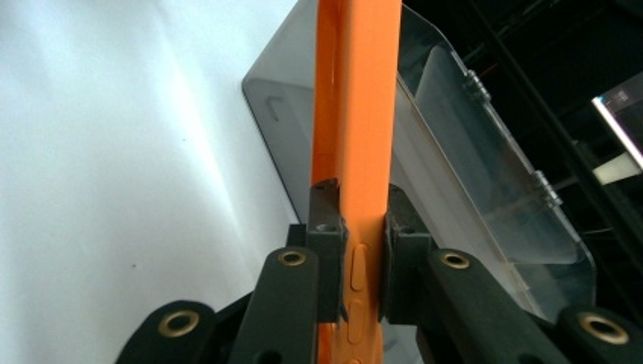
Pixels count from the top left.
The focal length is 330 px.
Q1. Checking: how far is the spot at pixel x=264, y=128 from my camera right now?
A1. Looks like 0.220 meters.

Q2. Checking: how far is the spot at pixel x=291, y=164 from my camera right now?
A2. Looks like 0.220 meters.

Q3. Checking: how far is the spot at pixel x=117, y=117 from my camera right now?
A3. Looks like 0.159 meters.

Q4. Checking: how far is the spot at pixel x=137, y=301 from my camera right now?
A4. Looks like 0.127 meters.

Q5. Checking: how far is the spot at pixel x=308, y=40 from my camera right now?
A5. Looks like 0.182 meters.

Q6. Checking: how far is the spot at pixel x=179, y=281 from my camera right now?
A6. Looks like 0.140 meters.

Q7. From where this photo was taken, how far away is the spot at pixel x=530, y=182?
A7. It's roughly 0.267 meters from the lens.

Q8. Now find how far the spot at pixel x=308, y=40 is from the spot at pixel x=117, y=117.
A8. It's about 0.106 meters.

